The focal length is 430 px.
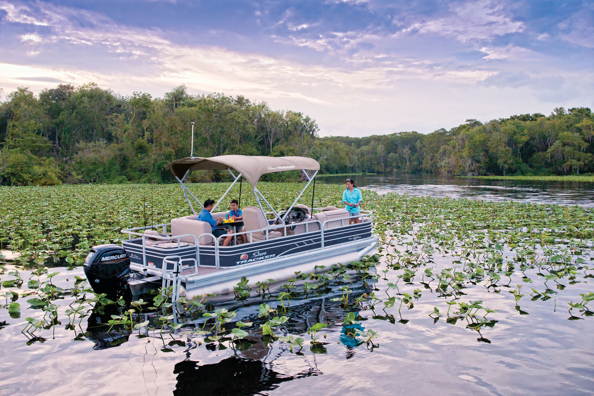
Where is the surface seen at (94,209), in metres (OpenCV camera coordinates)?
(-9.68, 0.56, 20.41)

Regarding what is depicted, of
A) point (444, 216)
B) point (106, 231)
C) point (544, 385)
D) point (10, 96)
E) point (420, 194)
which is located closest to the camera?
point (544, 385)

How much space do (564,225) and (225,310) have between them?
14852 mm

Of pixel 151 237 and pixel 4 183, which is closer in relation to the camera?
pixel 151 237

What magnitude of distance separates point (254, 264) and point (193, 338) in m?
2.25

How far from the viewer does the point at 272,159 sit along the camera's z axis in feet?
31.1

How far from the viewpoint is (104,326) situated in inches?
280

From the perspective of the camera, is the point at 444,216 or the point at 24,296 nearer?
the point at 24,296

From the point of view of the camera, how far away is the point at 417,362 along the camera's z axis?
6047mm

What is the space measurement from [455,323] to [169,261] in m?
5.13

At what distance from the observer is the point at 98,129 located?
6394 cm

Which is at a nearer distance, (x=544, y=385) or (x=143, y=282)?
(x=544, y=385)

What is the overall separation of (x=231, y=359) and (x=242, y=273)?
254 centimetres

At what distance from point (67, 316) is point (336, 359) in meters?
4.81

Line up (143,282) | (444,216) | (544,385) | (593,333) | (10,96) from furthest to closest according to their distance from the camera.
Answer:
(10,96), (444,216), (143,282), (593,333), (544,385)

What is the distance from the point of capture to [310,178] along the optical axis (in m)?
10.1

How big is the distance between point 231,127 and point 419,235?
52.3 meters

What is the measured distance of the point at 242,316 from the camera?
7.63 m

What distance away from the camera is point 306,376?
5.64 meters

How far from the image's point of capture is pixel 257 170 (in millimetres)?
8586

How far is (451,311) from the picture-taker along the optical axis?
7.88m

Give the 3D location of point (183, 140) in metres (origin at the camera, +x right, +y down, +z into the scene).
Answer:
(-15.55, -7.87, 58.31)

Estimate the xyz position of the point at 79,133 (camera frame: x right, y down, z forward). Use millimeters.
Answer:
(-31862, -9439, 62625)
